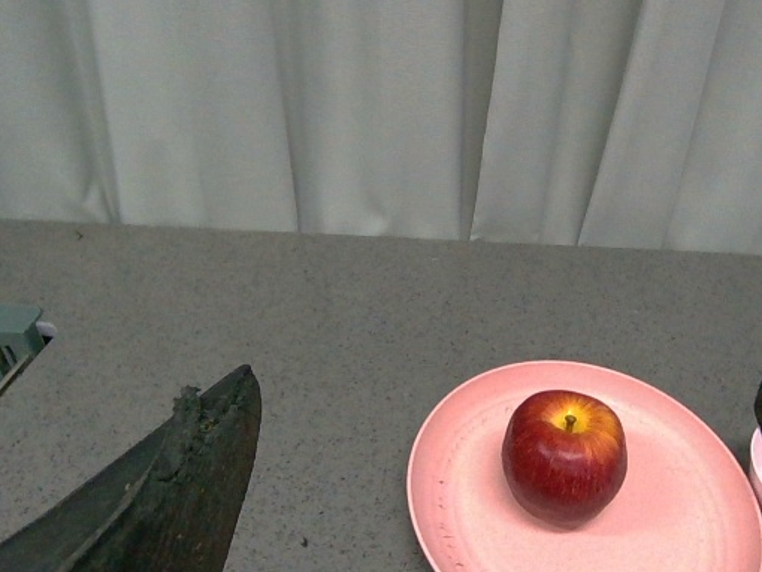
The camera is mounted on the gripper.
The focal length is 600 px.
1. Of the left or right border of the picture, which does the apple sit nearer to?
Right
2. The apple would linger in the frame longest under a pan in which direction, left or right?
Right
